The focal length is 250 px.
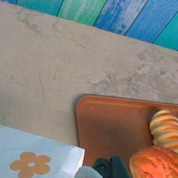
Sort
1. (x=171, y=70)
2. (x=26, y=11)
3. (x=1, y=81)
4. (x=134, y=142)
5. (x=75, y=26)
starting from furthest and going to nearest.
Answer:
(x=171, y=70) > (x=75, y=26) > (x=26, y=11) > (x=134, y=142) > (x=1, y=81)

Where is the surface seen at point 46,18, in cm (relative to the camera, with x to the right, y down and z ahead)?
(-9.2, -15.6, 56.2)

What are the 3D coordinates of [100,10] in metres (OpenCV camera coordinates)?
(0.027, -0.190, 0.604)

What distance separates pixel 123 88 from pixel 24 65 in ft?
0.68

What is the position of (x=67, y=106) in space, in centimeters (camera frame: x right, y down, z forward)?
(-3.7, 3.1, 45.3)

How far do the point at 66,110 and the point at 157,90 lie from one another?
24.2 centimetres

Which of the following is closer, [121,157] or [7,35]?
[121,157]

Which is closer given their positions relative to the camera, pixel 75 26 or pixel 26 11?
pixel 26 11

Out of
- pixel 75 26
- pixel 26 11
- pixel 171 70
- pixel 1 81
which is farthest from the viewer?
pixel 171 70

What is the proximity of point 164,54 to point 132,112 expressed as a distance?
255 mm

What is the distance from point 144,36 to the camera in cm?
69.0

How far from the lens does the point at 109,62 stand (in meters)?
0.57

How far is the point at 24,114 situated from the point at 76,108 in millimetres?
89

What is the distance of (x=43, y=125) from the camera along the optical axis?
41.2 cm

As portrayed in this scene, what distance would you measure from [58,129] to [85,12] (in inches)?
12.37

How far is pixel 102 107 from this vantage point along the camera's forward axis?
0.48 metres

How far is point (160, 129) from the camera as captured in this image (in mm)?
466

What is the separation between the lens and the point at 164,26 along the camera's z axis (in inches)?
26.36

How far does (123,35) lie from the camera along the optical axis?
0.65 meters

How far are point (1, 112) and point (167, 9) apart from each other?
466 mm

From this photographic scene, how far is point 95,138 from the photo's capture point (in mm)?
434

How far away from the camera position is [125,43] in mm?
632

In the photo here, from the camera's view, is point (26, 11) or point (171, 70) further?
point (171, 70)
